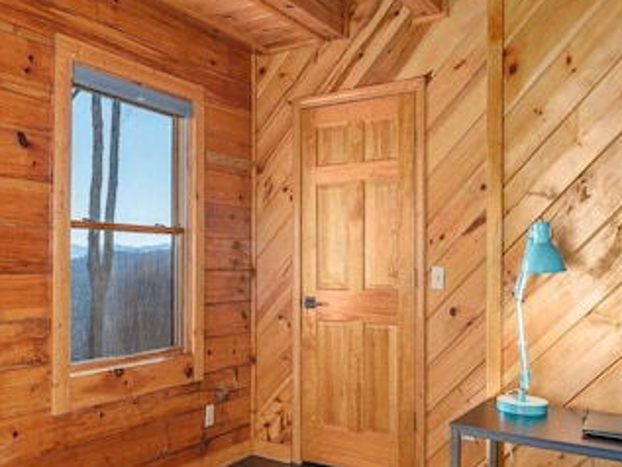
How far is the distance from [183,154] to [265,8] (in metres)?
0.93

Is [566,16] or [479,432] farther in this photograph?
[566,16]

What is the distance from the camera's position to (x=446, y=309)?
3.46m

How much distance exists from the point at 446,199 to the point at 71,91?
2.01 meters

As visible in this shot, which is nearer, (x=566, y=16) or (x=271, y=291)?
(x=566, y=16)

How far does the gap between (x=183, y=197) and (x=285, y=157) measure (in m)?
0.74

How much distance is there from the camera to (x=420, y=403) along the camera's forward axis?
11.5ft

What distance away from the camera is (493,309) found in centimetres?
248

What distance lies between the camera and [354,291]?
149 inches

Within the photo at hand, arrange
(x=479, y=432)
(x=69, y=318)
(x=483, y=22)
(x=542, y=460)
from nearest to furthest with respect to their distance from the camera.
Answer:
(x=479, y=432) < (x=542, y=460) < (x=69, y=318) < (x=483, y=22)

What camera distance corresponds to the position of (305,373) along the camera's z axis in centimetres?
391

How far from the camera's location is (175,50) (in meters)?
3.52

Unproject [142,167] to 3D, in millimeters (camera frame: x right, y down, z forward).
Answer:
(-929, -358, 3382)

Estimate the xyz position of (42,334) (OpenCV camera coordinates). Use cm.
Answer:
(-120, 45, 270)

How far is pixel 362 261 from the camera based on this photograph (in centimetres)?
376

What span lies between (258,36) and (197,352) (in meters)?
1.95

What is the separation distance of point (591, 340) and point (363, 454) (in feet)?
5.91

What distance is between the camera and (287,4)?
3268mm

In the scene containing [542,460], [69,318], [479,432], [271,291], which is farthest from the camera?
[271,291]

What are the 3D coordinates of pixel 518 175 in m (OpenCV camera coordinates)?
(0.78, -0.22, 2.46)

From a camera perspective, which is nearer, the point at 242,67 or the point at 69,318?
the point at 69,318

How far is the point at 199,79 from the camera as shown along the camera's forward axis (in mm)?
3692

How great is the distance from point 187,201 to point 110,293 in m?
0.75
